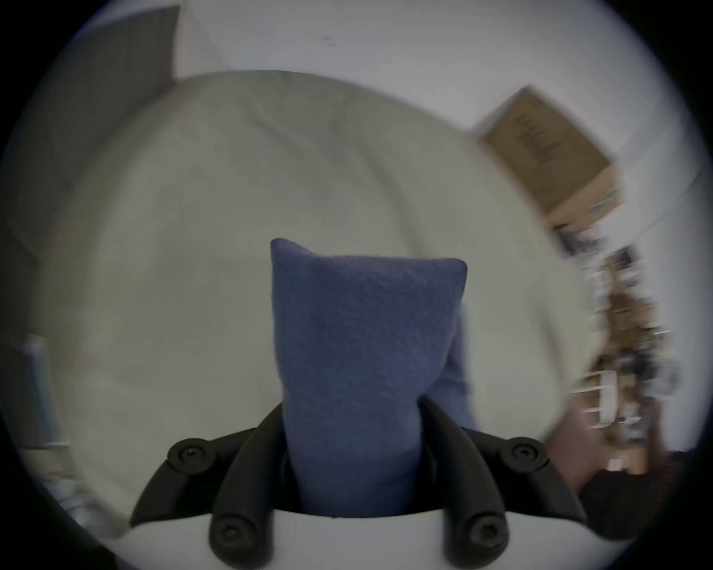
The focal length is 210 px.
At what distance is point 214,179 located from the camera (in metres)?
0.228

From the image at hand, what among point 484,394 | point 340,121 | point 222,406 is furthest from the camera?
point 340,121

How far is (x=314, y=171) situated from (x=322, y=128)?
16.8 cm

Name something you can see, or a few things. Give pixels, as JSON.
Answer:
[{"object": "shirt", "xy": [360, 347]}]

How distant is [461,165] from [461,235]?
1.139 ft

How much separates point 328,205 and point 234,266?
0.469 ft

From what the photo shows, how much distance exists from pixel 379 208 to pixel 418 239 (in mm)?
72

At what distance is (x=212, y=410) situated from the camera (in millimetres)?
135

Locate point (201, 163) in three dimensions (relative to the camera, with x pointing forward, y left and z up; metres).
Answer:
(0.232, 0.241, 0.191)

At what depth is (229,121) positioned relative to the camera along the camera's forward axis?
0.292 meters

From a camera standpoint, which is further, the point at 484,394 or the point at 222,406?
the point at 484,394

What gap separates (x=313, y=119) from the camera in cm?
36.9

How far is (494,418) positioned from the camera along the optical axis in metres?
0.204

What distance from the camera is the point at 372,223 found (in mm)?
275

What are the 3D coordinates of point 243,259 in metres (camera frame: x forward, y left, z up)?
(0.201, 0.119, 0.028)

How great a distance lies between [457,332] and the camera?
239mm

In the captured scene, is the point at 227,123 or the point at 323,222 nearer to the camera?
the point at 323,222

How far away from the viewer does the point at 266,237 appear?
0.720 ft
